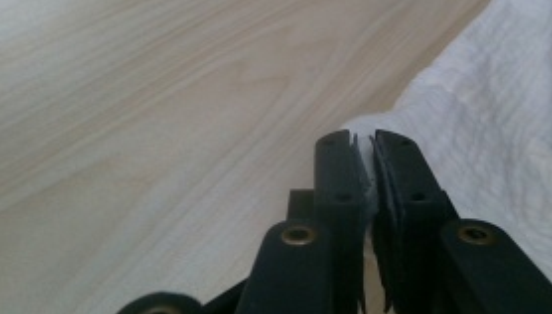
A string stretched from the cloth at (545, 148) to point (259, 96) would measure 13.9 cm.
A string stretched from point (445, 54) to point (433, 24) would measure 4.0 cm.
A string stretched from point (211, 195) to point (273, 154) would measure 3.2 cm.
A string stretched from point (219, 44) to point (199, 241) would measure 10.0 cm.
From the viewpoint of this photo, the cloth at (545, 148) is 19.4 cm away.
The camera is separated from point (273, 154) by 18.7 cm.
